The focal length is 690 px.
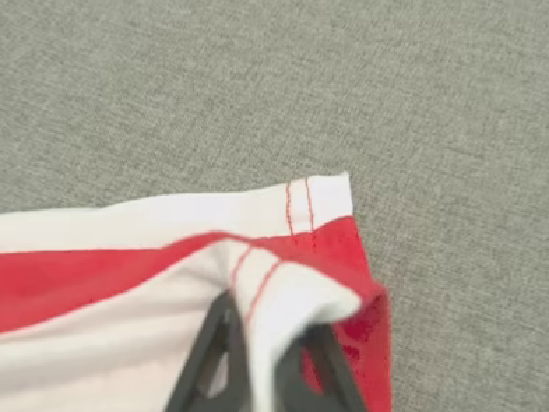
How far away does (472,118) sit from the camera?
220 millimetres

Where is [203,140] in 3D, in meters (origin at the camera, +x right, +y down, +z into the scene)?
(-0.022, -0.020, 0.212)

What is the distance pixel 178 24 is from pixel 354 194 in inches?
3.62

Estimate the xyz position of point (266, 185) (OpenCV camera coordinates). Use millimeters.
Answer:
(-2, -6, 202)

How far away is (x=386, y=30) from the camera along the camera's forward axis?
0.244 metres

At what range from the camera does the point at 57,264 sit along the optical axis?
6.80 inches

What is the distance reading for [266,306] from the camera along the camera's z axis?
9.4 cm

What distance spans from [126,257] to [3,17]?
0.391ft

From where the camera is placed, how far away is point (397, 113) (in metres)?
0.220

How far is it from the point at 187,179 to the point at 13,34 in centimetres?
9.0

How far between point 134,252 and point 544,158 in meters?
0.124

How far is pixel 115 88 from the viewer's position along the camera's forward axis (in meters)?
0.223

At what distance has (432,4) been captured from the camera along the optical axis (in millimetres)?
256

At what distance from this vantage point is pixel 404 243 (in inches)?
7.55

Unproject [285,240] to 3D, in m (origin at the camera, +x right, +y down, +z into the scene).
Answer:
(0.003, 0.009, 0.180)

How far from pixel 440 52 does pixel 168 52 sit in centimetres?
9.1

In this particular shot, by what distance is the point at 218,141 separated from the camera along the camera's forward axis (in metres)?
0.211
